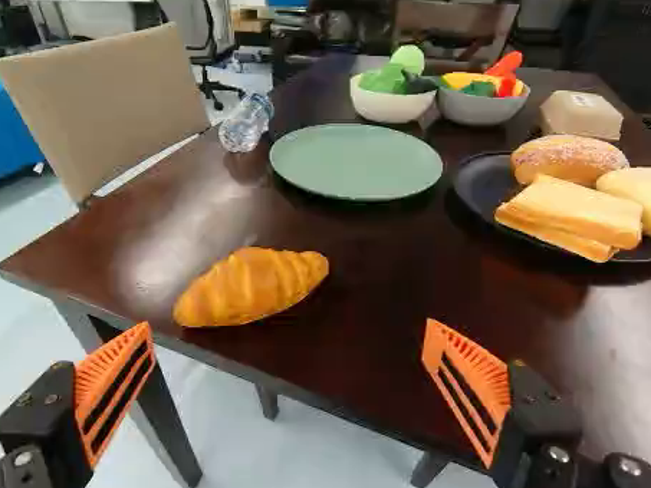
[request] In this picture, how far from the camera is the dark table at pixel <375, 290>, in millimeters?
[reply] About 339 millimeters from the camera.
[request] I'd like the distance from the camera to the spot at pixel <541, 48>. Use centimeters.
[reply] Looks like 297.5 centimeters.
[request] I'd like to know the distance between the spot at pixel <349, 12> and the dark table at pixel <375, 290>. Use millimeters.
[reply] roughly 3085 millimeters
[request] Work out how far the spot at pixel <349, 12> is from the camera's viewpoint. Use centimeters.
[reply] 277.9 centimeters from the camera.
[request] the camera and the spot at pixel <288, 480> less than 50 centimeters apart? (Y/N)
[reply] N
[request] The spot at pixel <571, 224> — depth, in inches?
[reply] 14.6 inches or so.
